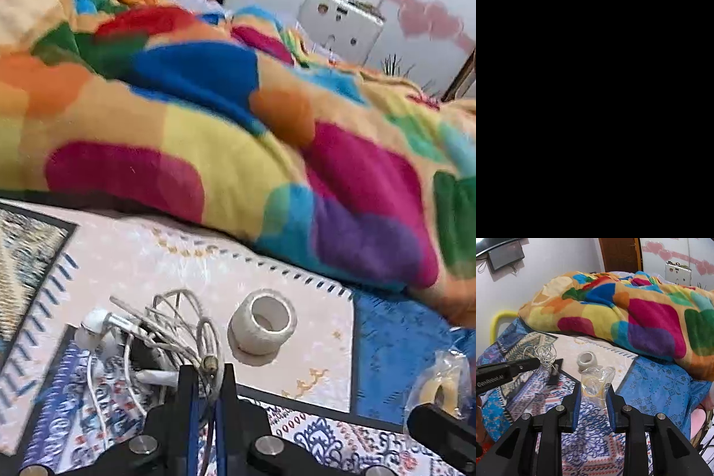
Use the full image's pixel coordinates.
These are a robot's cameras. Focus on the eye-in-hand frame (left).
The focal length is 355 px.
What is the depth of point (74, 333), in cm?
20.0
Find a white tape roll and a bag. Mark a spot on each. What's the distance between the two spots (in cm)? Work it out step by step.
White tape roll: pixel (261, 325), depth ≈ 22.0 cm
Bag: pixel (445, 385), depth ≈ 13.4 cm
Difference in the image plane ≈ 8.1 cm
Depth difference = 22.0 - 13.4 = 8.6 cm
Straight-line distance = √(difference in the image plane² + depth difference²) = √(8.1² + 8.6²) = 11.8 cm
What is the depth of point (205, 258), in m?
0.253
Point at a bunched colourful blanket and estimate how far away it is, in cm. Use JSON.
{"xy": [208, 134], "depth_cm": 28.8}
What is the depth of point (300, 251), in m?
0.312
